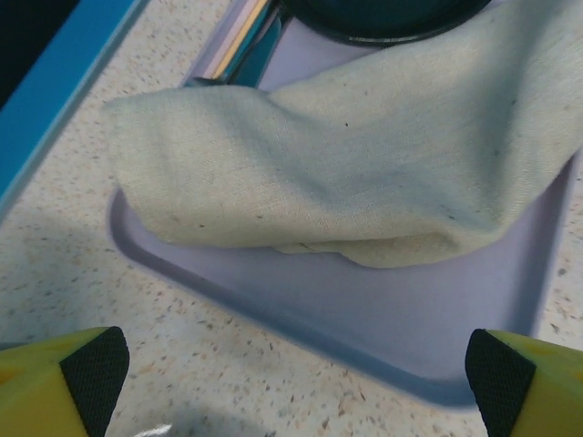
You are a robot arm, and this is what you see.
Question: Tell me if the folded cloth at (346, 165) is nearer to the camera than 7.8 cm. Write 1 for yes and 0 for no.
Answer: 0

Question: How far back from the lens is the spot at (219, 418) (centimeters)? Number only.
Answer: 16.6

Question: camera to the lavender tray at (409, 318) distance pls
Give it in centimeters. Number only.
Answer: 16.7

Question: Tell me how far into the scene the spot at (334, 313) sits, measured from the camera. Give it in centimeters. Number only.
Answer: 17.3

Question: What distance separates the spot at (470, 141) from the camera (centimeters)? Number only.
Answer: 16.0

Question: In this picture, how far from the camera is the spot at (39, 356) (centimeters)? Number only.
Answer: 7.2

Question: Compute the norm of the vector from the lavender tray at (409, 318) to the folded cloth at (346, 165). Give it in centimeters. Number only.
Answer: 7.8

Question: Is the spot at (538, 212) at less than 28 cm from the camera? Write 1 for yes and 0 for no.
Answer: 1

